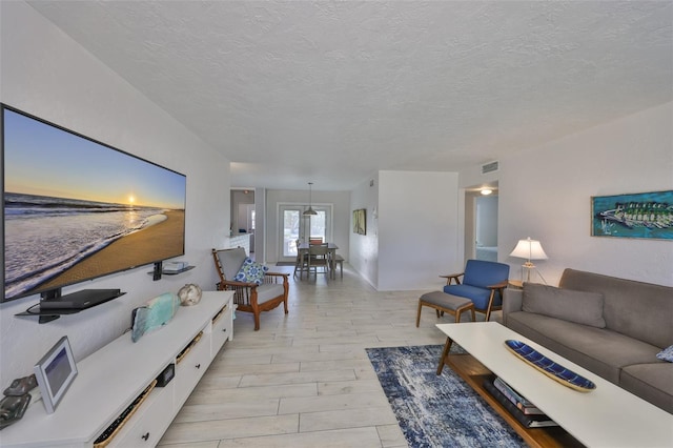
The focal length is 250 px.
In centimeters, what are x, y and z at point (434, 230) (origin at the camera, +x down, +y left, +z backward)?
(14, -199, -500)

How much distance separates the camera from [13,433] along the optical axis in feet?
3.07

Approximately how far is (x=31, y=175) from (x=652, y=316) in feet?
13.7

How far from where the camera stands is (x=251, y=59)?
1564 millimetres

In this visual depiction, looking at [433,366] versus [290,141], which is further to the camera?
[290,141]

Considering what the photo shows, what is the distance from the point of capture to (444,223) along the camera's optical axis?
5016 millimetres

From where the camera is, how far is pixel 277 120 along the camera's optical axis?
248 cm

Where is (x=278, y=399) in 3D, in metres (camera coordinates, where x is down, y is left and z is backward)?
(1.36, 0.45, -1.92)

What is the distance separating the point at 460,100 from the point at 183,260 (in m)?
3.14

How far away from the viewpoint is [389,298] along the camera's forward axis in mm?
4441

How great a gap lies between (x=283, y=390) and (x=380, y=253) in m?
3.22

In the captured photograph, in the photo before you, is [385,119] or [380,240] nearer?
[385,119]

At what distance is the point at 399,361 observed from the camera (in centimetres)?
246

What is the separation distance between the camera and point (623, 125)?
2.42 metres

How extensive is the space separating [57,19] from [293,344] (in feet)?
9.80

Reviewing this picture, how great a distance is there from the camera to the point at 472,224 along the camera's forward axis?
5707 millimetres

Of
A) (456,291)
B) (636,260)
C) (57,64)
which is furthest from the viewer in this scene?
(456,291)

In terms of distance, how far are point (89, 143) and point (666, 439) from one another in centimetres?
330

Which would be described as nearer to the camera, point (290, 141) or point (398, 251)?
point (290, 141)

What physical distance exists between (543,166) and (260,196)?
688 centimetres

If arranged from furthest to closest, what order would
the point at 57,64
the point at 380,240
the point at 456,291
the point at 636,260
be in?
the point at 380,240
the point at 456,291
the point at 636,260
the point at 57,64

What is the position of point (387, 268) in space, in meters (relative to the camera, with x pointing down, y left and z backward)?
(0.88, -1.01, -4.88)

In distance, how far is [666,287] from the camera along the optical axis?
6.61 feet
